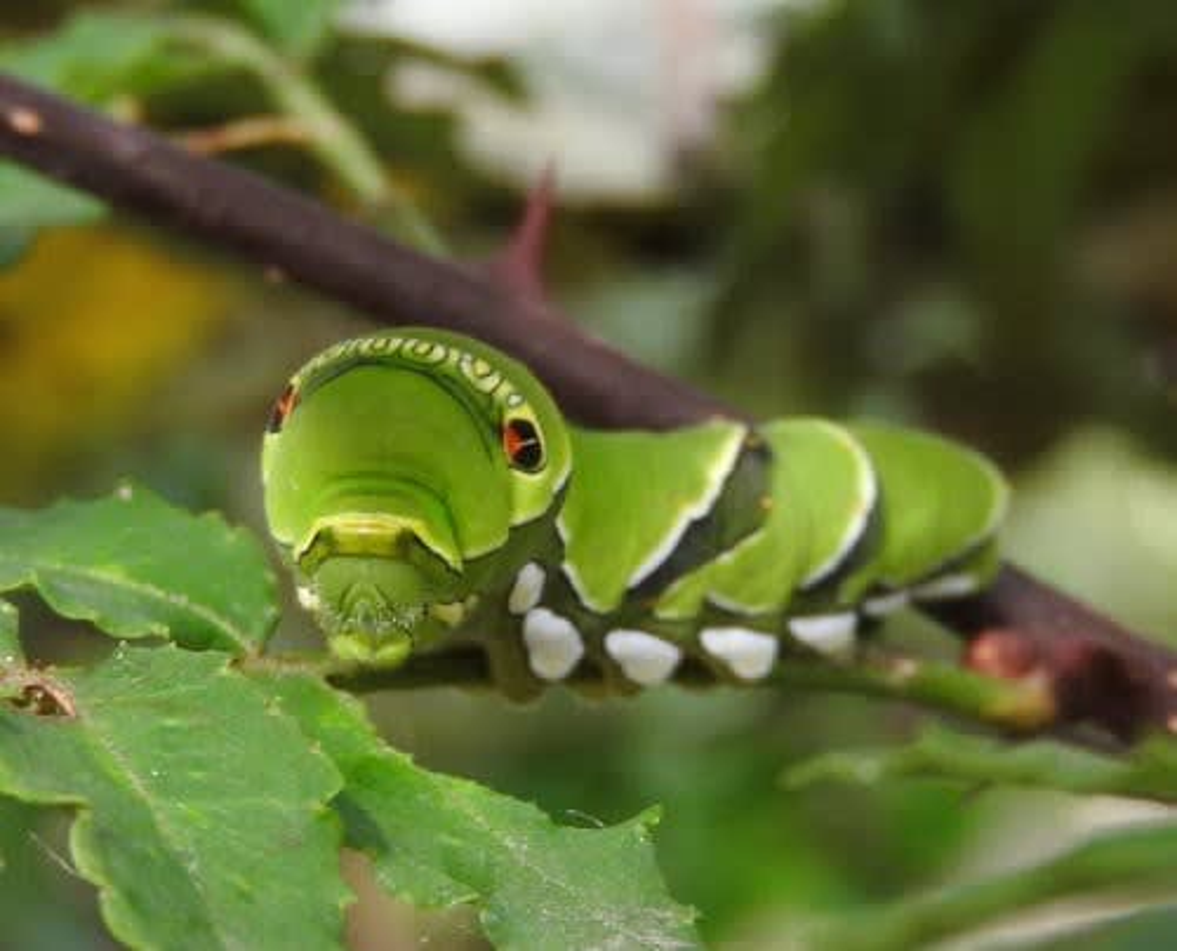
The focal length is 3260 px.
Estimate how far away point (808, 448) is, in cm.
15.8
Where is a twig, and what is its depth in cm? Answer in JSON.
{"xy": [245, 135], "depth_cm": 17.0}
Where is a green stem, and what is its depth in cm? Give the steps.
Pixel: (794, 674)
Endpoints: (257, 660), (1048, 695)
Span in pixels = √((1048 − 257)² + (695 − 660)²) = 792 px
Actual span ≈ 3.6 cm
Distance = focal length × actual span ÷ span in pixels = 3260 × 3.6 ÷ 792 = 14.8 cm
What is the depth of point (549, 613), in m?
0.14
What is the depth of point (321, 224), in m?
0.15
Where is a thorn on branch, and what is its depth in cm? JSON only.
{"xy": [528, 243], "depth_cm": 15.7}
